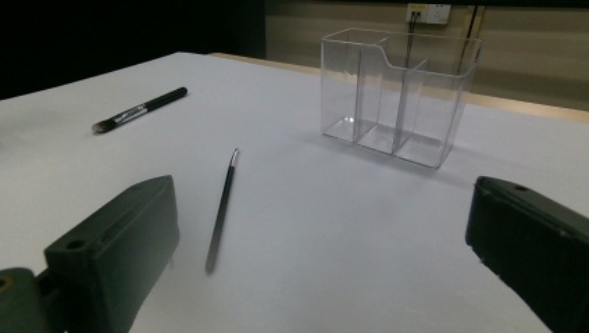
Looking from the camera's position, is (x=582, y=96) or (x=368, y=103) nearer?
(x=368, y=103)

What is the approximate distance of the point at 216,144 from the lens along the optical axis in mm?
324

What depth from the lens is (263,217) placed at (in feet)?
0.75

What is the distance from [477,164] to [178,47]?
3.375 feet

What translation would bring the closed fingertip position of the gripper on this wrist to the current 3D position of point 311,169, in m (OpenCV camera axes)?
(0.008, -0.005, 0.165)

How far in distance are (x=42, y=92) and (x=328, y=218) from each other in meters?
0.54

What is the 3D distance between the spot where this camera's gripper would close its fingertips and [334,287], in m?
0.09

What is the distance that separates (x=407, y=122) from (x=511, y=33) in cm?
127.9

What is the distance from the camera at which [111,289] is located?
5.9 cm

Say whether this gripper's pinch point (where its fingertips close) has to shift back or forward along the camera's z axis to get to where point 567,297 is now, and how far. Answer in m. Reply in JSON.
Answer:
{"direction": "back", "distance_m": 0.052}

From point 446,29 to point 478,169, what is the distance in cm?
126.7

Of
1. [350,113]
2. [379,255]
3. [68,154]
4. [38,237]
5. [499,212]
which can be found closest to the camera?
[499,212]

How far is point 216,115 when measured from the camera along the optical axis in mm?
385

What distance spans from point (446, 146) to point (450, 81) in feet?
0.20

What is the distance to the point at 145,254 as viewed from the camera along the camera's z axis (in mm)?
71

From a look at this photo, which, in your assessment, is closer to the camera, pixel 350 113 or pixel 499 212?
pixel 499 212

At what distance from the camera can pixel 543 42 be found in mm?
1133

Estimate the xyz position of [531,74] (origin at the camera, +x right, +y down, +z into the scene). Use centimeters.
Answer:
(95.6, -37.2, 120.1)

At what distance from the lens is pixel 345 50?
0.27 meters

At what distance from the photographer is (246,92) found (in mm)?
452

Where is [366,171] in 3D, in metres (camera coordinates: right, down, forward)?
(0.066, 0.004, 0.273)

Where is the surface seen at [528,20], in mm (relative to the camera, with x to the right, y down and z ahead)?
(886, -553, 1127)

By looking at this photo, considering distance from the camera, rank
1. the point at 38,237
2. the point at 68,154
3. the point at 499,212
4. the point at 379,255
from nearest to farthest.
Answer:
the point at 499,212
the point at 379,255
the point at 38,237
the point at 68,154

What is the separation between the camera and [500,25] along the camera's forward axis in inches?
46.39

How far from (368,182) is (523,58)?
134.0 centimetres

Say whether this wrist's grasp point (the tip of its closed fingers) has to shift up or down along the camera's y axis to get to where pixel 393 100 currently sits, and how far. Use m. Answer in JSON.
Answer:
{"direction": "up", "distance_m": 0.065}
